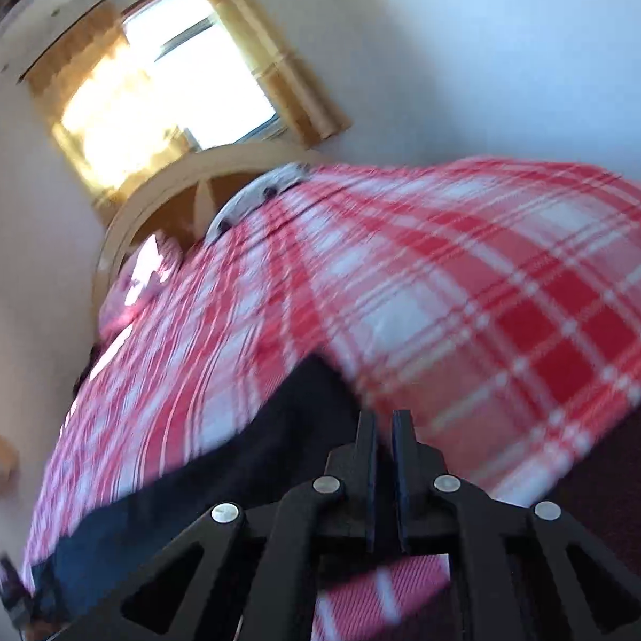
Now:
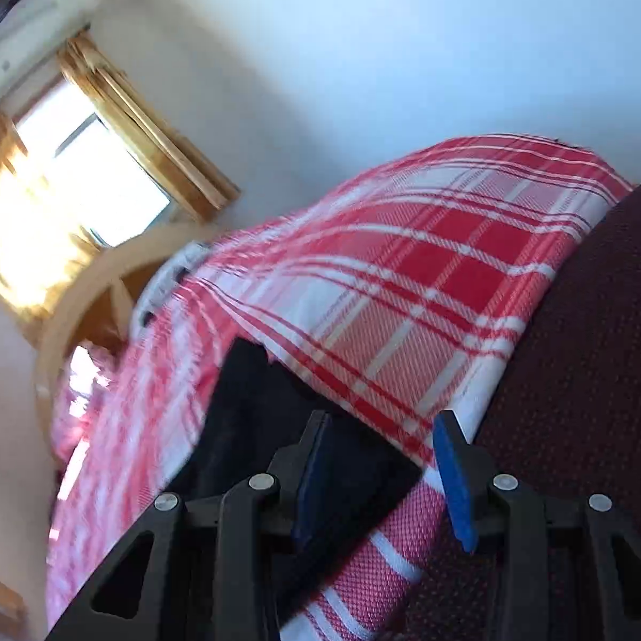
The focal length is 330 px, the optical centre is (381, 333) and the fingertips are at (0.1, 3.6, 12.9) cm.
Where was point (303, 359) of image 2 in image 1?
[372, 382]
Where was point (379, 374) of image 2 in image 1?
[440, 433]
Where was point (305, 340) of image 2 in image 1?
[379, 361]
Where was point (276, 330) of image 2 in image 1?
[352, 332]
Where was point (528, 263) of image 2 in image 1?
[622, 374]
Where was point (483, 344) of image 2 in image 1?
[547, 446]
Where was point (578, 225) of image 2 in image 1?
out of view
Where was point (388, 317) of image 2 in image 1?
[468, 373]
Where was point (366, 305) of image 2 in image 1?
[450, 351]
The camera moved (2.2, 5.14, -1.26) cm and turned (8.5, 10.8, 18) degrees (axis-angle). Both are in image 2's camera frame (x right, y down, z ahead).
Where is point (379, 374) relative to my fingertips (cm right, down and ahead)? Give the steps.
Match in image 1: (440, 433)
Lens distortion: small
Without the rotation = (440, 433) rotated by (-8.5, -10.8, -18) degrees = (416, 471)
Shift in y = 471 − 374 = 97 px
Pixels from centre = 471 − 333 = 138 px
Depth = (focal length × move down − pixels from centre × move ahead) / shift = (330 × 5.14 − 138 × (-1.26)) / 97 = (1696.2 − (-173.88)) / 97 = 1870.08 / 97 = 19.3 cm
Right of the camera = (x − centre x) × depth / focal length = (379 − 381) × 19.3 / 330 = -0.1 cm
Down from the camera = (y − centre y) × depth / focal length = (374 − 333) × 19.3 / 330 = 2.4 cm
From the fingertips = (right, down, depth) − fingertips = (-0.1, 2.4, 19.3) − (0.1, 3.6, 12.9) = (-0.2, -1.2, 6.4) cm
Would the fingertips close on that exact spot? no
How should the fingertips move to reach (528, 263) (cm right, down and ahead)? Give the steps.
Match in image 1: (622, 374)
Lens distortion: large, but it mostly cancels out here
Without the rotation = (622, 374) rotated by (-8.5, -10.8, -18) degrees = (548, 356)
Shift in y = 356 − 263 = 93 px
Pixels from centre = 356 − 333 = 23 px
Depth = (focal length × move down − pixels from centre × move ahead) / shift = (330 × 5.14 − 23 × (-1.26)) / 93 = (1696.2 − (-28.98)) / 93 = 1725.18 / 93 = 18.6 cm
Right of the camera ≈ 9.1 cm
Down from the camera ≈ -4.4 cm
From the fingertips = (right, down, depth) − fingertips = (9.1, -4.4, 18.6) − (0.1, 3.6, 12.9) = (9.0, -8.0, 5.7) cm
Would the fingertips close on that exact spot? no
